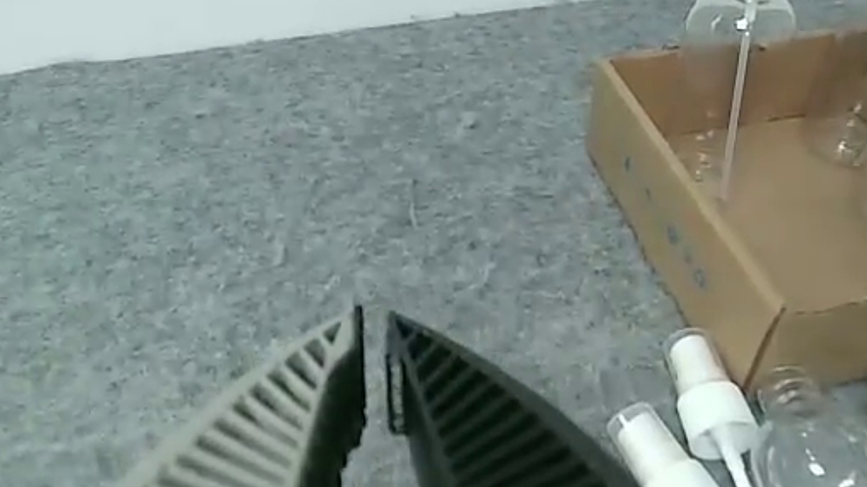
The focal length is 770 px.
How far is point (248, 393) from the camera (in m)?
0.10
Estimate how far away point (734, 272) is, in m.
0.26
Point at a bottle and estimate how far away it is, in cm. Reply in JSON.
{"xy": [744, 12], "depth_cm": 29.9}
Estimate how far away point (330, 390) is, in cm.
10.7
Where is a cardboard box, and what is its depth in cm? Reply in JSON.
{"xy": [782, 269], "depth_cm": 32.6}
